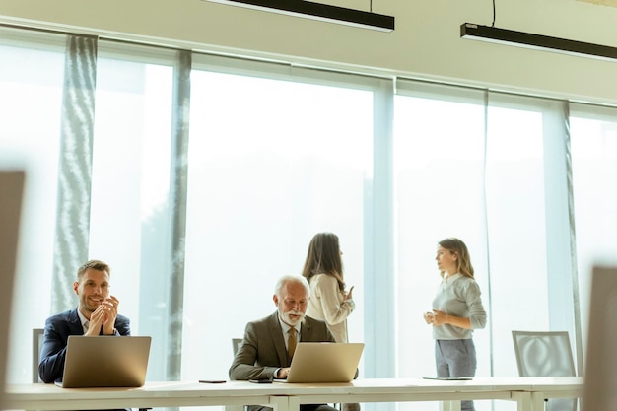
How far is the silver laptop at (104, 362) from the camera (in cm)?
313.7
